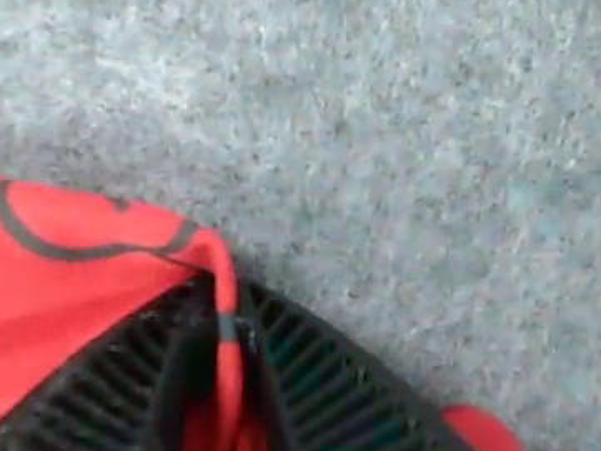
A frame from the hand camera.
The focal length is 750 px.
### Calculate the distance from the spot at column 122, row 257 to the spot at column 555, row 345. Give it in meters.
0.078m

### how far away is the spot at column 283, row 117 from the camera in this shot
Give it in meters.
0.130m

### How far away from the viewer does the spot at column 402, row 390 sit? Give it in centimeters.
10.3cm

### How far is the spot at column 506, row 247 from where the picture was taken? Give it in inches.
5.3in

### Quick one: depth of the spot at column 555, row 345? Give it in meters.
0.138m

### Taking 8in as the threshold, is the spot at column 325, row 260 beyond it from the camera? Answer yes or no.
No

